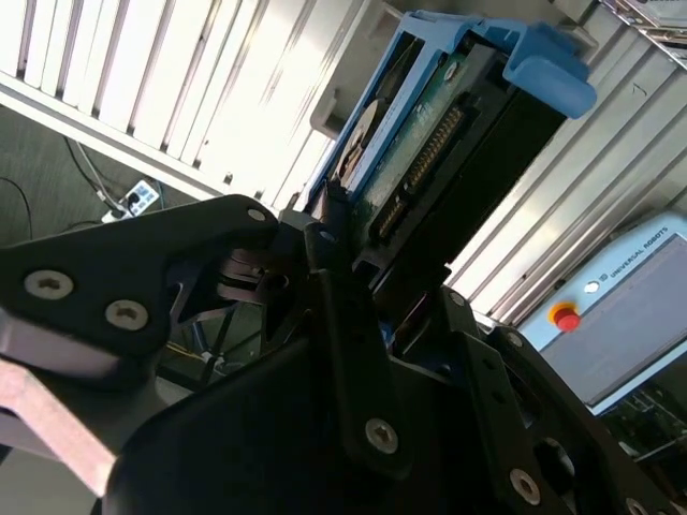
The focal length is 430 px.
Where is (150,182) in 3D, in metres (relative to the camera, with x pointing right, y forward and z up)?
(-0.626, 1.392, 0.239)

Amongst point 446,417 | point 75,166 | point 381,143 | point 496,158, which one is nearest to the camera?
point 446,417

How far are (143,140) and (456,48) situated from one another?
0.448 meters

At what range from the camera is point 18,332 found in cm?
6.1

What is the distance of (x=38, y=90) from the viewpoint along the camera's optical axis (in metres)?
0.457

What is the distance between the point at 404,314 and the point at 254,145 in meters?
0.403

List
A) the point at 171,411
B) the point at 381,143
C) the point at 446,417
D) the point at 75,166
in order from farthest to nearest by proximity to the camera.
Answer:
the point at 75,166 > the point at 381,143 > the point at 446,417 > the point at 171,411

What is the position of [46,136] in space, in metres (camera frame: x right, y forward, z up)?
(-0.941, 1.344, 0.380)

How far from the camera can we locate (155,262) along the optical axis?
0.265ft

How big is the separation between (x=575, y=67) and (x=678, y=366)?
212.2 centimetres

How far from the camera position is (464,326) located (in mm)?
115

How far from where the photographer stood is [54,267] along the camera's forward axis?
6.9 centimetres

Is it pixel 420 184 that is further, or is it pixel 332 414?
pixel 420 184

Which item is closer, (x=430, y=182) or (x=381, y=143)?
(x=430, y=182)

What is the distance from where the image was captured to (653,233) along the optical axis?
49.1cm

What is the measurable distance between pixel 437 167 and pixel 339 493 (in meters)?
0.081

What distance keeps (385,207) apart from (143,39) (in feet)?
1.411

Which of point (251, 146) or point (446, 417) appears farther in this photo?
point (251, 146)

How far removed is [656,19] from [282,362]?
0.451 m

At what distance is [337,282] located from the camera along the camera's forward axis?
0.095 metres

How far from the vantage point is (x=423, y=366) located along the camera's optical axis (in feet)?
0.384

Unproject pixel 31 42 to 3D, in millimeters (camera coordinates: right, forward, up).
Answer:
(-321, 436, 221)

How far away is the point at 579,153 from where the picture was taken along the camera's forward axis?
48.3cm
